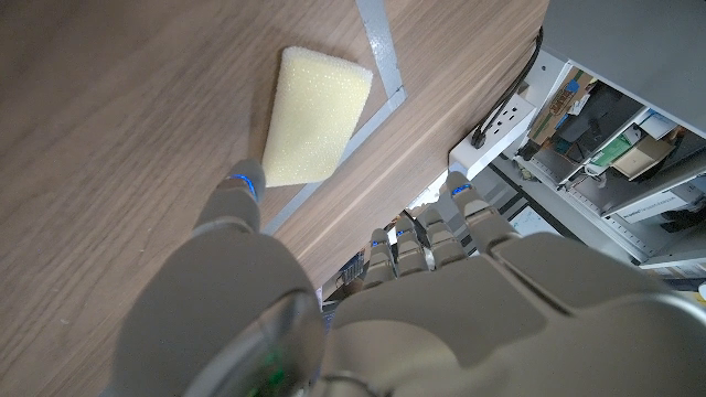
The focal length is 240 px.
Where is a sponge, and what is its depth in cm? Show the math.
Position in the image: (314, 131)
Opposite edges: (305, 183), (329, 55)
Apparent size = √((329 - 305)² + (183 - 55)²) = 130 px
Physical size ≈ 9.8 cm
Depth = focal length · physical size / apparent size = 240 · 9.8 / 130 = 18.1 cm
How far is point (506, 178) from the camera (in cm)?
186.2
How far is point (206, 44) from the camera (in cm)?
12.7
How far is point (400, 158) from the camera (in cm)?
33.8
